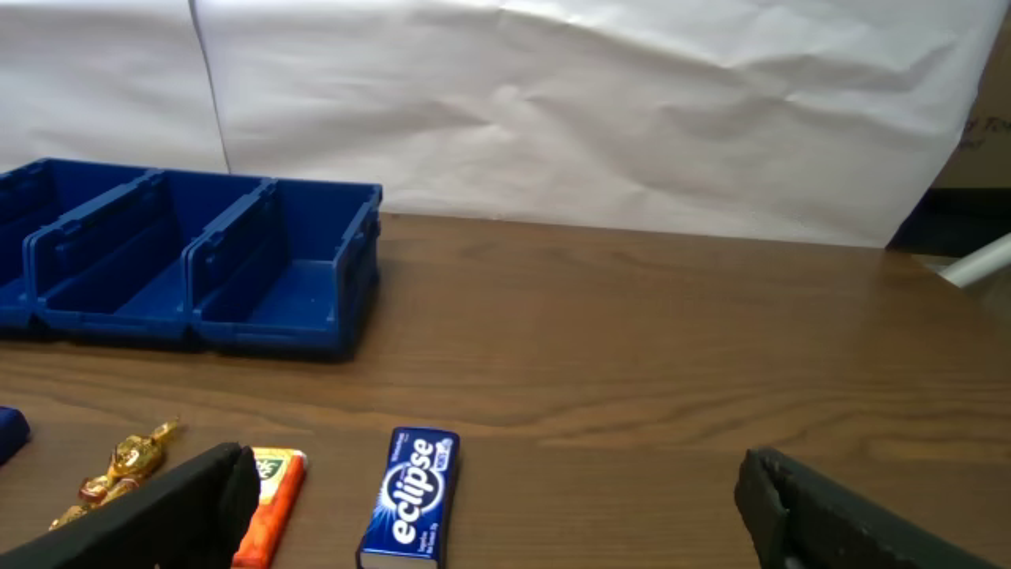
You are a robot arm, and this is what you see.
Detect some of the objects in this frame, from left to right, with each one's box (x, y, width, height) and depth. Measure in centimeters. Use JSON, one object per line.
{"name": "dark blue object", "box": [0, 160, 382, 194], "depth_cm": 36.7}
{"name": "blue plastic bin", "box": [24, 169, 246, 171], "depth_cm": 39.0}
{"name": "gold wrapped candy", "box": [49, 419, 131, 112], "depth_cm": 27.3}
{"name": "blue plastic bin", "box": [188, 180, 194, 172], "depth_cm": 47.7}
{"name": "blue eclipse mint tin", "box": [357, 427, 103, 142], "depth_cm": 24.4}
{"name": "white tube", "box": [940, 234, 71, 54], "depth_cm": 60.6}

